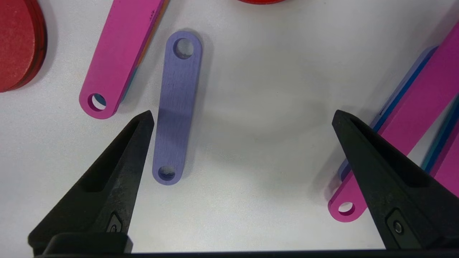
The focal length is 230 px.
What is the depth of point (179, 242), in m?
0.160
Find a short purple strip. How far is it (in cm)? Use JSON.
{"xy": [177, 108], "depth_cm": 12.6}
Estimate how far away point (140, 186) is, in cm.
14.8
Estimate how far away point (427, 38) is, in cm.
11.6
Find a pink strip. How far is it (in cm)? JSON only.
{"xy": [120, 59], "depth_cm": 11.6}
